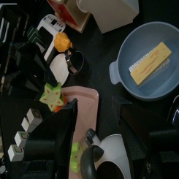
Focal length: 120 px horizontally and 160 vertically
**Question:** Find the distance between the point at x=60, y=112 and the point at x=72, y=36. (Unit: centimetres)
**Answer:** Close to 35.3 centimetres.

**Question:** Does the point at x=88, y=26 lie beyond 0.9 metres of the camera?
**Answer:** No.

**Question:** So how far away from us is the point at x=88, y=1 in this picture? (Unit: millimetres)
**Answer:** 278 millimetres.

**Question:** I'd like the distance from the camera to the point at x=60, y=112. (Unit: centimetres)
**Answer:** It's roughly 10.5 centimetres from the lens.

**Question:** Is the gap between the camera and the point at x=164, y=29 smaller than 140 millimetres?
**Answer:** No.

